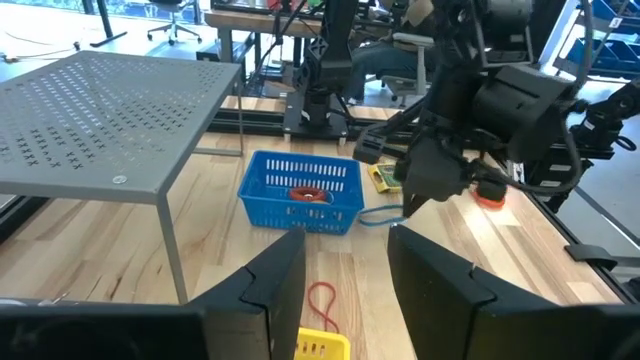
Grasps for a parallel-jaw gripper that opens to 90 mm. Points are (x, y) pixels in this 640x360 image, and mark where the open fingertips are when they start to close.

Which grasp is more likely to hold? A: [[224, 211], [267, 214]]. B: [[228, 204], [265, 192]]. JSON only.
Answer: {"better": "B", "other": "off_balance"}

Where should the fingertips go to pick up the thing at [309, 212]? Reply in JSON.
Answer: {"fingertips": [[231, 186], [270, 188]]}

